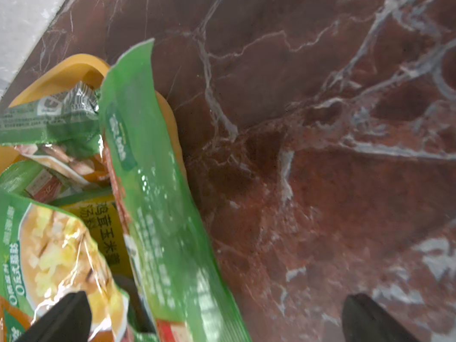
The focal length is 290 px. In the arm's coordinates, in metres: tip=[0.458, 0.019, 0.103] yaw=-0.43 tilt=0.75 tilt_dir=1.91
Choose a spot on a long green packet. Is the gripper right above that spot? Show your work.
Long green packet: pixel (164, 214)
Spot straight below the gripper: (222, 299)
Error right in the image ≈ -0.021 m
Error up in the image ≈ 0.026 m
Image right, in the arm's axes = (cos(yaw), sin(yaw)) = (cos(-0.43), sin(-0.43)) = (0.909, -0.417)
Image up, in the arm's axes = (-sin(yaw), cos(yaw)) = (0.417, 0.909)
Move = error right · image right + error up · image up = -0.021 · (0.909, -0.417) + 0.026 · (0.417, 0.909) = (-0.008, 0.032) m
Goal = tip + move = (0.458, 0.019) + (-0.008, 0.032) = (0.450, 0.051) m
Distance to move = √((-0.008)² + 0.032²) = 0.033 m
Lined up (within 0.02 m)? 0.033 ≥ 0.02, so no
